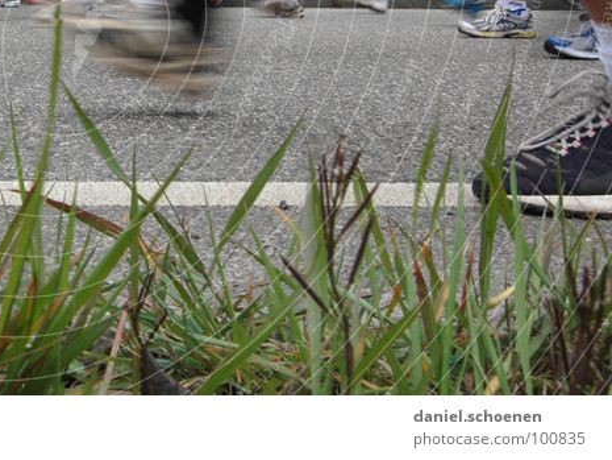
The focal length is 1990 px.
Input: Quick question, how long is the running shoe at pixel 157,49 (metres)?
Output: 0.31 metres or so.
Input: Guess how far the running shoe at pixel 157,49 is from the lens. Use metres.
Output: 4.69 metres or so.
